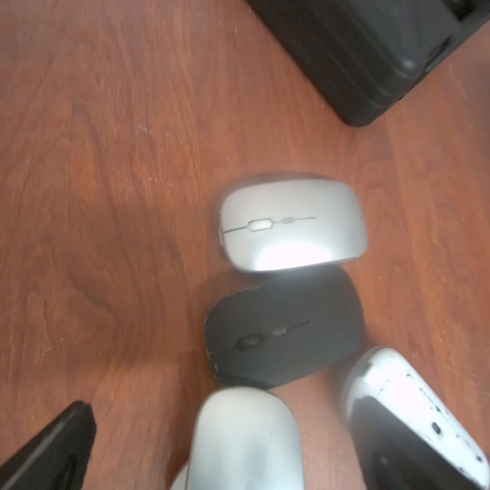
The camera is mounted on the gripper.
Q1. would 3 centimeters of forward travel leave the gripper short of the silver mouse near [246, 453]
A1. no

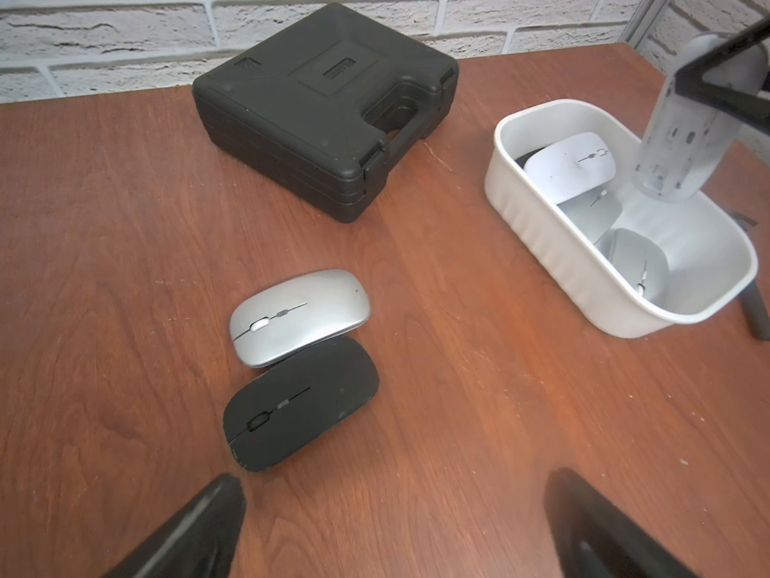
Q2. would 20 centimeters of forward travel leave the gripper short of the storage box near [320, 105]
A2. yes

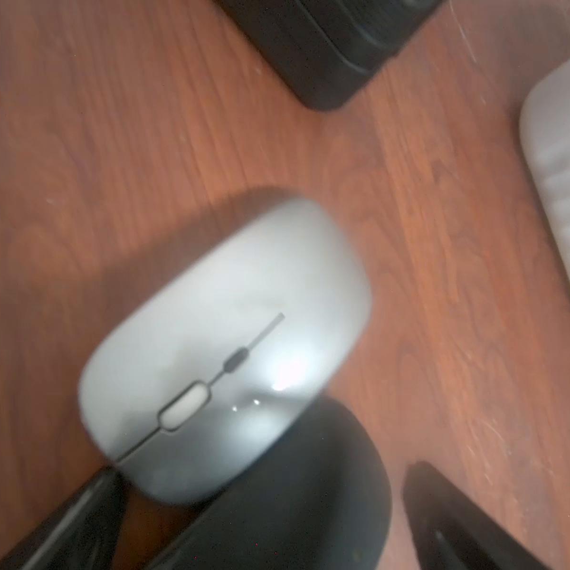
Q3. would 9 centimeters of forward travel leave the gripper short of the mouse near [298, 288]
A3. no

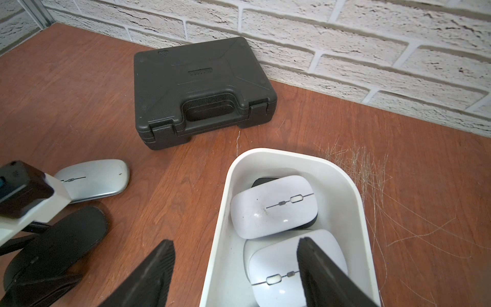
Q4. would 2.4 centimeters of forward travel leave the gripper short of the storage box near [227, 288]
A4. yes

